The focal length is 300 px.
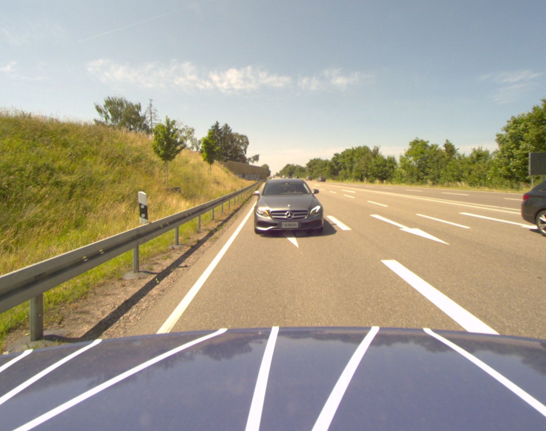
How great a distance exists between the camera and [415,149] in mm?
41746

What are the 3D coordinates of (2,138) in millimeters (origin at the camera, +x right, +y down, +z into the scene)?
(-13506, -3875, 14525)

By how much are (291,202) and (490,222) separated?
22.1 feet

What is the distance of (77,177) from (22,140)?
365 centimetres

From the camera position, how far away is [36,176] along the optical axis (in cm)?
1399

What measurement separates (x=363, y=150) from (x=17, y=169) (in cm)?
6663

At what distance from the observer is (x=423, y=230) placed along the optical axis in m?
8.74

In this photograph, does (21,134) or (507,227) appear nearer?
(507,227)

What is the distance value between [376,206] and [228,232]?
9.21 metres

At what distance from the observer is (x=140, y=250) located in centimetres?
498

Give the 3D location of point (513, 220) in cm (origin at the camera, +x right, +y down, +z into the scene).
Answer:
(622, 9, 765)

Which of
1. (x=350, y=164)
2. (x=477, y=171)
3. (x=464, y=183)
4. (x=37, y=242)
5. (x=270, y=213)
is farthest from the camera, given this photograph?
(x=350, y=164)

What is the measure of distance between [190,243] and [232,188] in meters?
22.7

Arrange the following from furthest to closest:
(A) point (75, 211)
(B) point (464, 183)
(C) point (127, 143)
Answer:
(B) point (464, 183) → (C) point (127, 143) → (A) point (75, 211)

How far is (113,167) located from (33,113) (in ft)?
18.1

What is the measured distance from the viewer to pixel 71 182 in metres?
14.5

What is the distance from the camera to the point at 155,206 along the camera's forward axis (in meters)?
17.6

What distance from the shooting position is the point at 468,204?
15.4 m

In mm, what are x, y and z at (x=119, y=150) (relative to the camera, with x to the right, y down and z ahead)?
(-10499, -4456, 19914)

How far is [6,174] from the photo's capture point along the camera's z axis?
12719mm

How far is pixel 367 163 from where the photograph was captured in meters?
59.9

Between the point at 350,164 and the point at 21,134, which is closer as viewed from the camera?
the point at 21,134

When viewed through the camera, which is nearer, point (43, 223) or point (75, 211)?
point (43, 223)
